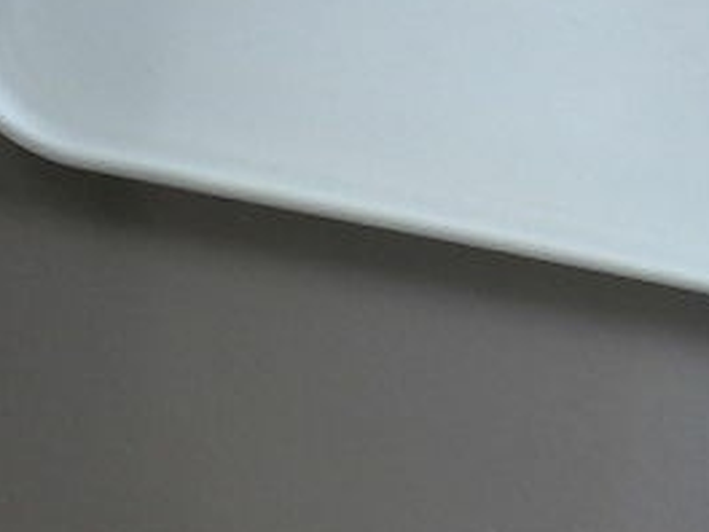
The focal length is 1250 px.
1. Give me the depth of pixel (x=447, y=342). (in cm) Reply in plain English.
Close to 26.6 cm.
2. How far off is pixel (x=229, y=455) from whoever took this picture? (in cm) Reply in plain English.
Roughly 24.8 cm.
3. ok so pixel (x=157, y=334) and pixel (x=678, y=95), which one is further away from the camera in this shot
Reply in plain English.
Pixel (x=678, y=95), I'd say.
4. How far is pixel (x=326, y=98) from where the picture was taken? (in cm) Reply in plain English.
26.8 cm.
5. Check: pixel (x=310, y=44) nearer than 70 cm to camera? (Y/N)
Y
